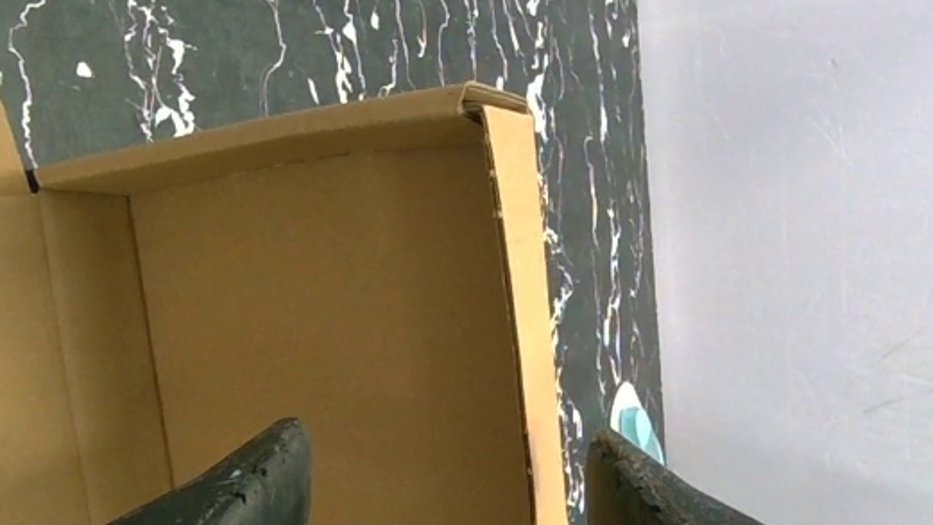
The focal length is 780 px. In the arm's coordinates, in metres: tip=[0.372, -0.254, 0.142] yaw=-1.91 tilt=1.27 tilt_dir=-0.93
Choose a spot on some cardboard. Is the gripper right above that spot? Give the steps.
Cardboard: at (8, 350)
Spot straight below the gripper: (42, 411)
Error right in the picture ≈ -0.010 m
Error up in the picture ≈ 0.017 m
Picture right, in the arm's axes = (cos(yaw), sin(yaw)) = (cos(-1.91), sin(-1.91)) = (-0.333, -0.943)
Picture up, in the arm's axes = (-sin(yaw), cos(yaw)) = (0.943, -0.333)
Move = error right * picture right + error up * picture up = -0.010 * (-0.333, -0.943) + 0.017 * (0.943, -0.333) = (0.019, 0.004) m
New position = tip + move = (0.372, -0.254) + (0.019, 0.004) = (0.391, -0.250) m
Distance to move = sqrt(0.019^2 + 0.004^2) = 0.019 m
Lined up (within 0.02 m)? 0.019 < 0.02, so yes
